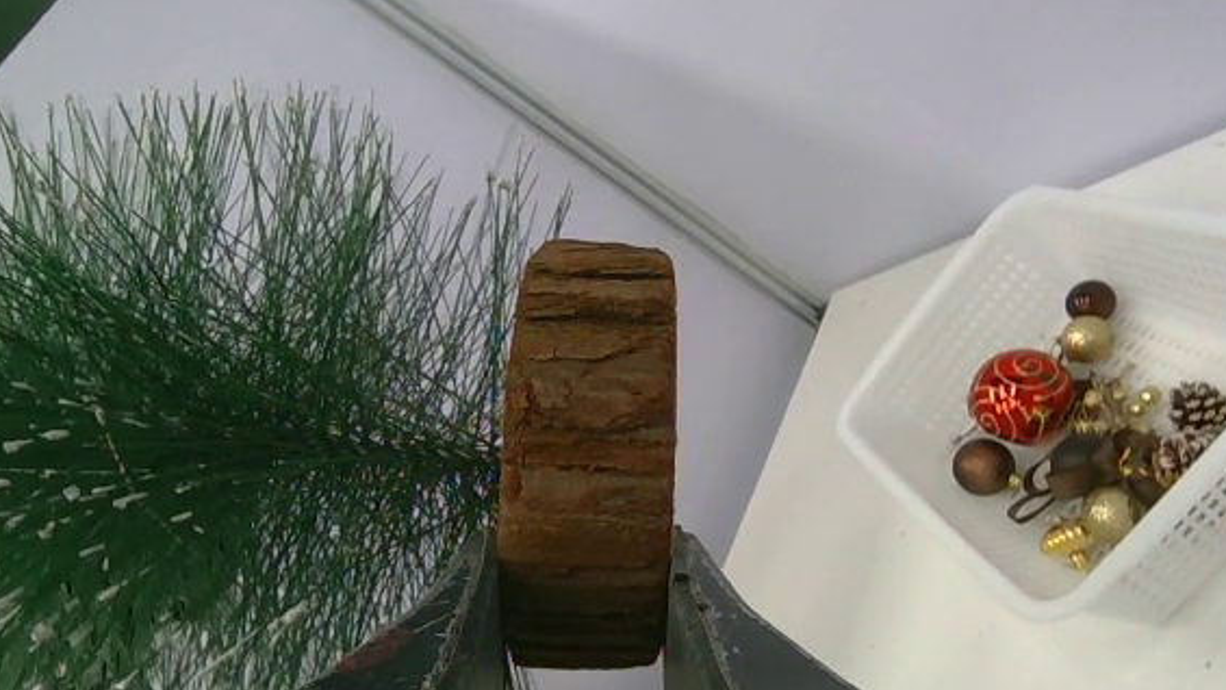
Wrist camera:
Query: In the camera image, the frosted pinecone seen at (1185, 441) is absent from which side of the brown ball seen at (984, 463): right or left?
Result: Left.
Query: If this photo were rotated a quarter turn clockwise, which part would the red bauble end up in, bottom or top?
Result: Bottom.
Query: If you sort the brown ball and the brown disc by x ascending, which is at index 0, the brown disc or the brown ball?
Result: The brown disc.
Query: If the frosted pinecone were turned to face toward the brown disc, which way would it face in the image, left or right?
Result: Left.
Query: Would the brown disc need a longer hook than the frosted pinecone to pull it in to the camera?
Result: No.
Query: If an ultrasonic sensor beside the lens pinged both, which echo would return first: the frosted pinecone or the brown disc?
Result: The brown disc.
